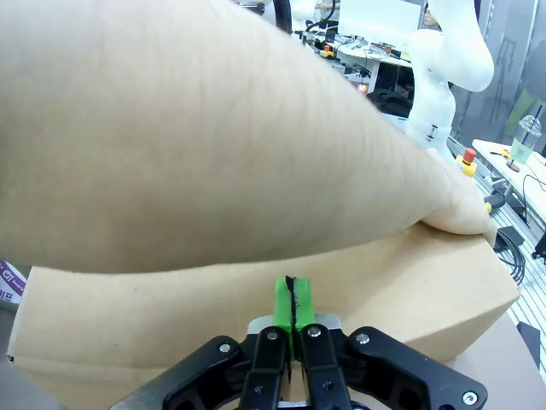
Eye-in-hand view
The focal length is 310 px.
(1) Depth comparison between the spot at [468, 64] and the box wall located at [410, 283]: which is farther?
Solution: the spot at [468, 64]
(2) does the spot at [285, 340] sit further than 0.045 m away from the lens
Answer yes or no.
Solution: Yes.
